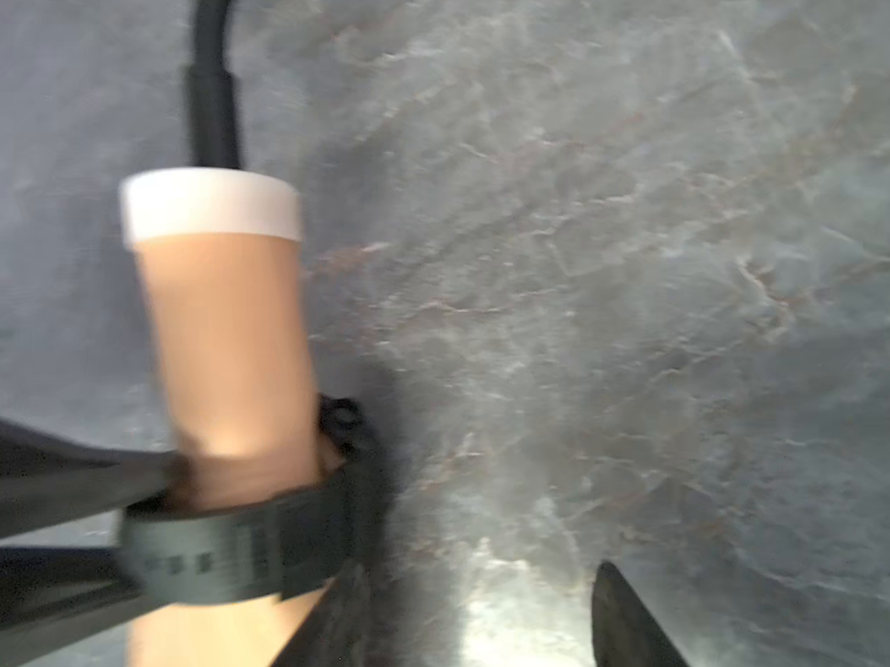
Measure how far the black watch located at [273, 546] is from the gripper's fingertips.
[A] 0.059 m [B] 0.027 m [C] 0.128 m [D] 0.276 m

[A] 0.059 m

